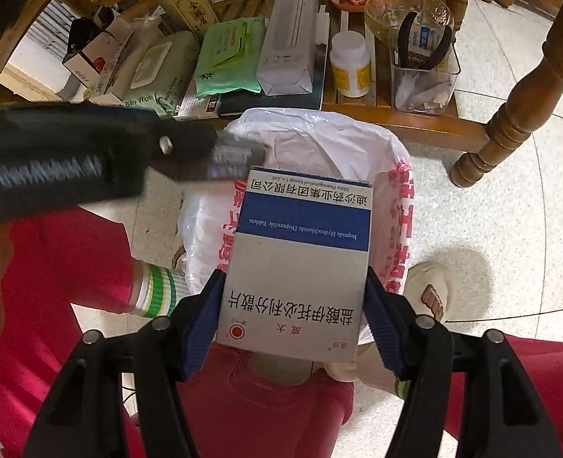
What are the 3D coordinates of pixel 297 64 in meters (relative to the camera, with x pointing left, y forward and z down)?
(-0.018, 0.262, -0.195)

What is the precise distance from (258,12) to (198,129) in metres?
0.494

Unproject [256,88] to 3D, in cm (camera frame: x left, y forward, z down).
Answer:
(3.5, 30.3, -18.5)

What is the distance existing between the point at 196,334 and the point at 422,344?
72 millimetres

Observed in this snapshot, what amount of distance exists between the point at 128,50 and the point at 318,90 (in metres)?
0.378

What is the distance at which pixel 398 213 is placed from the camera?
242mm

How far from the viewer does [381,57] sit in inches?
11.79

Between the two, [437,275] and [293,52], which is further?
[437,275]

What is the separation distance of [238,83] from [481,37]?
2.369ft

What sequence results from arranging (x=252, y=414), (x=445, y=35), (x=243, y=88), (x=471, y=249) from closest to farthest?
1. (x=445, y=35)
2. (x=252, y=414)
3. (x=243, y=88)
4. (x=471, y=249)

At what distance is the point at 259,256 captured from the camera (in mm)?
109

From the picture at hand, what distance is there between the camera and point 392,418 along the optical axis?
0.380m

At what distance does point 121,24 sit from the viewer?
1.072 ft

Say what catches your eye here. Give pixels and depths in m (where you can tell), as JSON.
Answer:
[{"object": "crowded wooden shelf", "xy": [424, 123], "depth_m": 0.275}, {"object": "white bottle", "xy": [351, 64], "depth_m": 0.243}, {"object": "long white box", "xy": [290, 41], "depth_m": 0.268}, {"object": "white plastic bag", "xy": [328, 142], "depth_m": 0.268}, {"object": "pale floor", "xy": [524, 234]}]

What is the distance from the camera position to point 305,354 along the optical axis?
0.096m

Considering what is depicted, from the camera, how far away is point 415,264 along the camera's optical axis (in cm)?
41.6

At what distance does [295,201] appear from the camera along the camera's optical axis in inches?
4.54

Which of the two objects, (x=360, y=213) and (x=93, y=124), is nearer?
(x=93, y=124)
